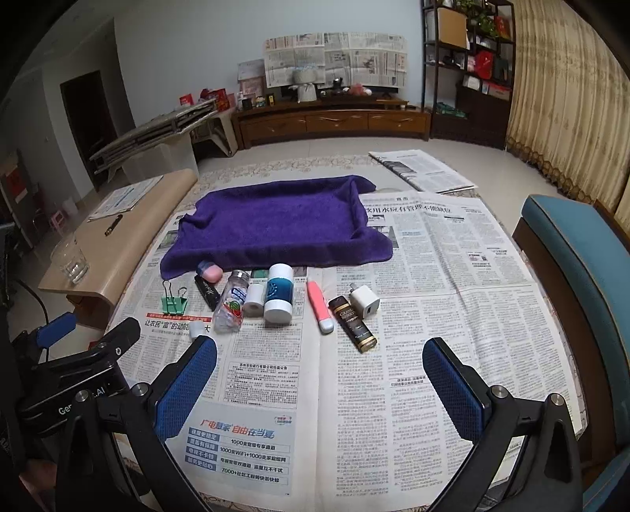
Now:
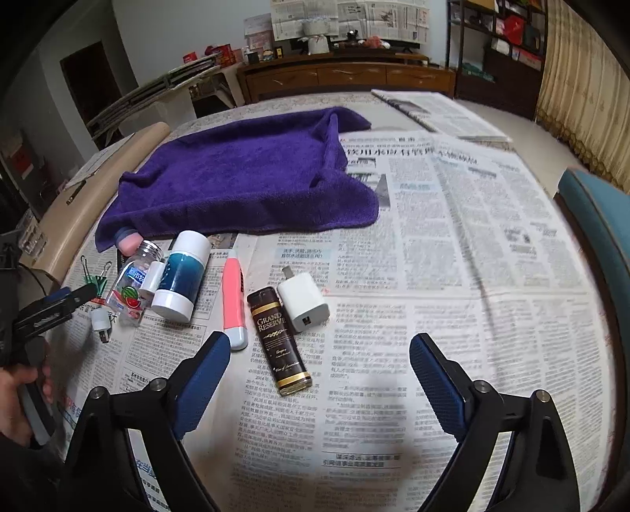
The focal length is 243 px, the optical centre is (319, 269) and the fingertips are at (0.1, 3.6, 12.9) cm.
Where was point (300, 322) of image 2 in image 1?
[365, 312]
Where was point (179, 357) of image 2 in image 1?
[285, 344]
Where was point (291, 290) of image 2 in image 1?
[360, 295]
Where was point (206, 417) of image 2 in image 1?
[314, 376]
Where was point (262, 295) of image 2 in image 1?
[338, 301]
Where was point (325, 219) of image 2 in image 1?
[364, 257]
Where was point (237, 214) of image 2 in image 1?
[310, 254]
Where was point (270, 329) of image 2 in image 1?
[348, 317]
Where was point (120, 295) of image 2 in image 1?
[228, 307]
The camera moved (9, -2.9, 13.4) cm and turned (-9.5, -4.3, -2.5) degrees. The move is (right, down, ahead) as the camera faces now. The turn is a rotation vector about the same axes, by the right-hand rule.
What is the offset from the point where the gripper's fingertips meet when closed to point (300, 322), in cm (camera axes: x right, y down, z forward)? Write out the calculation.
Match in image 1: (365, 312)
Lens distortion: small
Corrected for the turn = (365, 312) rotated by (9.5, 4.3, 2.5) degrees = (382, 274)
Shift in x = 382 − 300 = 82 px
Pixels from centre = 382 − 319 = 63 px
Depth = (focal length × move right − pixels from centre × move ahead) / shift = (243 × 9 − 63 × 13.4) / 82 = (2187 − 844.2) / 82 = 1342.8 / 82 = 16.4 cm
Right of the camera = (x − centre x) × depth / focal length = (300 − 319) × 16.4 / 243 = -1.3 cm
Down from the camera = (y − centre y) × depth / focal length = (322 − 269) × 16.4 / 243 = 3.6 cm
From the fingertips = (right, down, depth) − fingertips = (-1.3, 3.6, 16.4) − (0.1, 3.6, 12.9) = (-1.4, 0.0, 3.5) cm
Between the fingers? no
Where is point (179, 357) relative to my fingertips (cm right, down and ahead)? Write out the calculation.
Match in image 1: (285, 344)
Lens distortion: too large to triangulate
Depth by eye ≈ 16.4 cm
Right of the camera ≈ -11.4 cm
Down from the camera ≈ 7.1 cm
From the fingertips = (right, down, depth) − fingertips = (-11.4, 7.1, 16.4) − (0.1, 3.6, 12.9) = (-11.5, 3.5, 3.5) cm
Between the fingers? no
